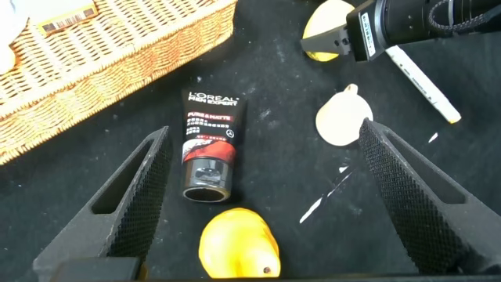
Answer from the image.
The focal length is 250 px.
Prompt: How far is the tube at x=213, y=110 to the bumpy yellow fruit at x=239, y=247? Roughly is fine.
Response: Looks like 14 centimeters.

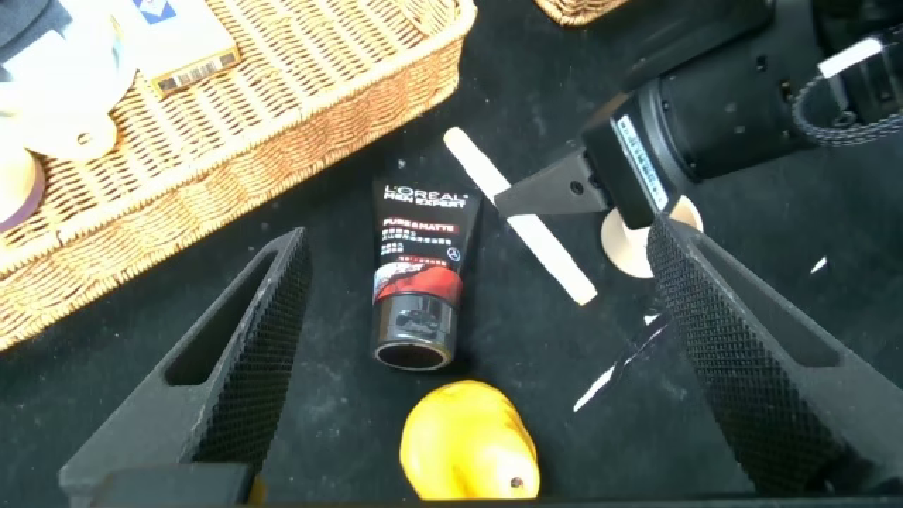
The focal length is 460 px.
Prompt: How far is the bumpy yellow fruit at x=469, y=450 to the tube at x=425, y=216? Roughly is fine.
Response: Looks like 15 centimeters.

